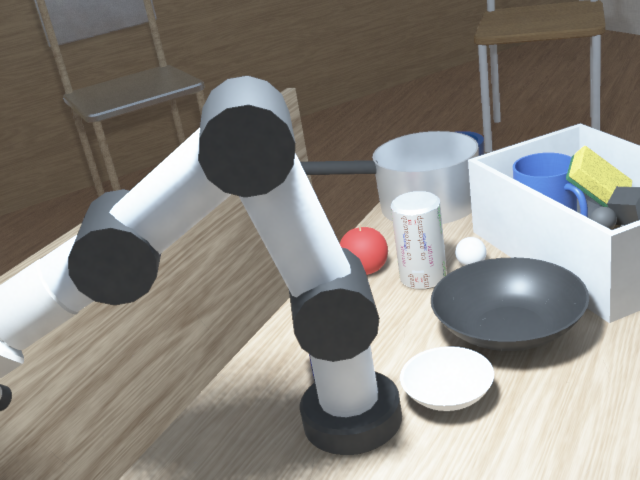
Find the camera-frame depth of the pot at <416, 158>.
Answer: Around 135 centimeters
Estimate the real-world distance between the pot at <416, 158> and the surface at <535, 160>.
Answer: Around 26 centimeters
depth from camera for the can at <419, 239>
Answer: Around 103 centimeters
